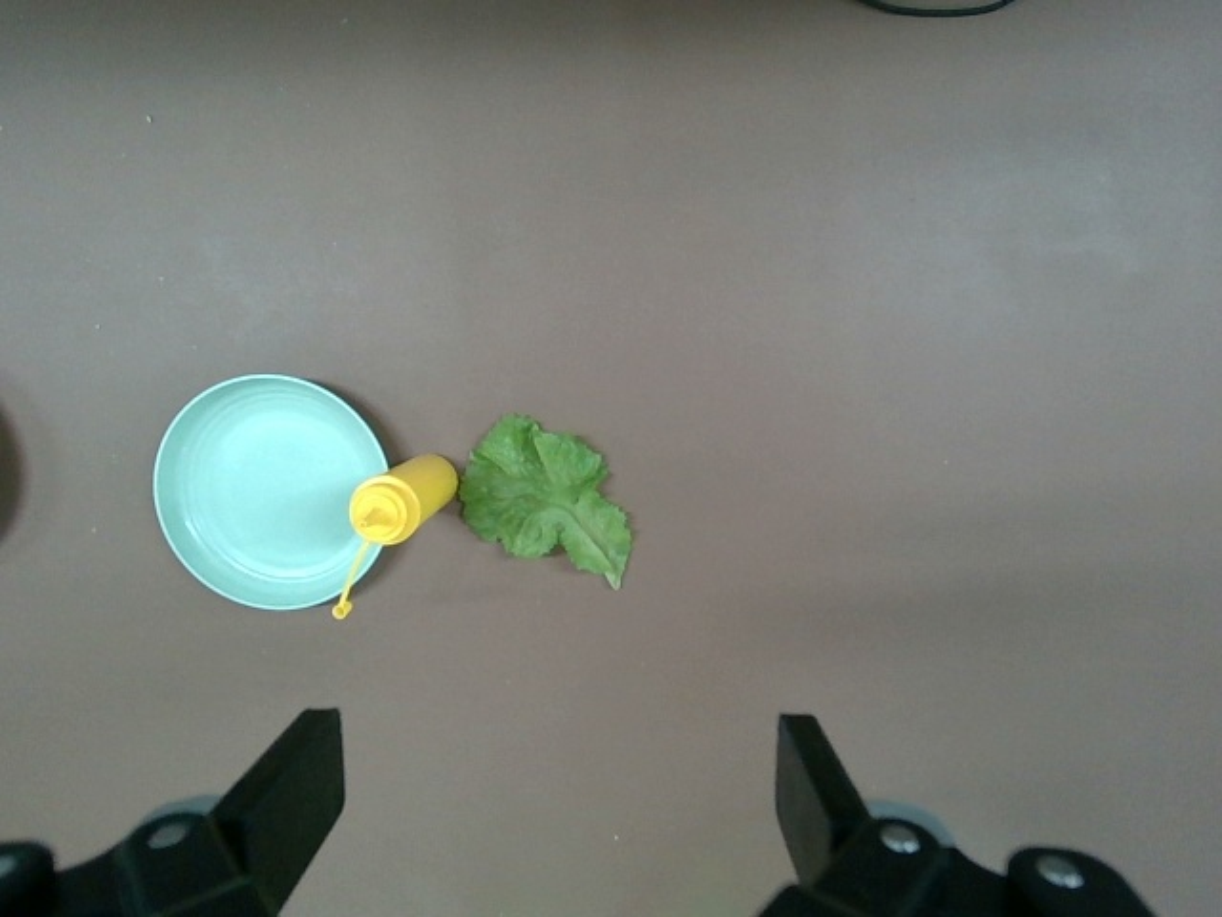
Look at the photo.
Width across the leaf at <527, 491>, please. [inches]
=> Something like 5.6 inches.
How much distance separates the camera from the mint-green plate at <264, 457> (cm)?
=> Close to 62.4 centimetres.
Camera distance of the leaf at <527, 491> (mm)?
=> It's 625 millimetres away.
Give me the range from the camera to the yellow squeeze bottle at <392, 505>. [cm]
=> Close to 48.2 centimetres.
